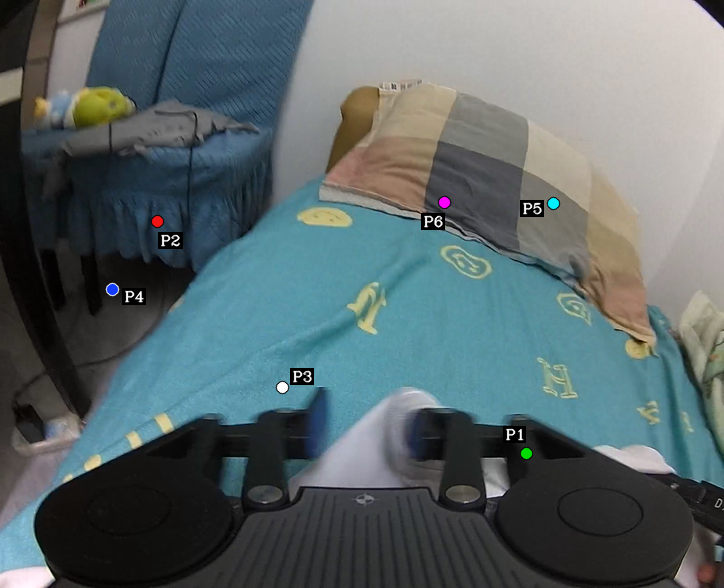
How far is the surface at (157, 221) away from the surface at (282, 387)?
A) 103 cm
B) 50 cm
B) 50 cm
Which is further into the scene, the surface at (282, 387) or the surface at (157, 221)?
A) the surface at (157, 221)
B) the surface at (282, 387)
A) the surface at (157, 221)
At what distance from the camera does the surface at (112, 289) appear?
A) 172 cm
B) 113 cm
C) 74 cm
C) 74 cm
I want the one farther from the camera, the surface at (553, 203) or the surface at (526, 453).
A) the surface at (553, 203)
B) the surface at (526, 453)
A) the surface at (553, 203)
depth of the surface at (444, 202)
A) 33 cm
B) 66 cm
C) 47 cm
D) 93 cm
C) 47 cm
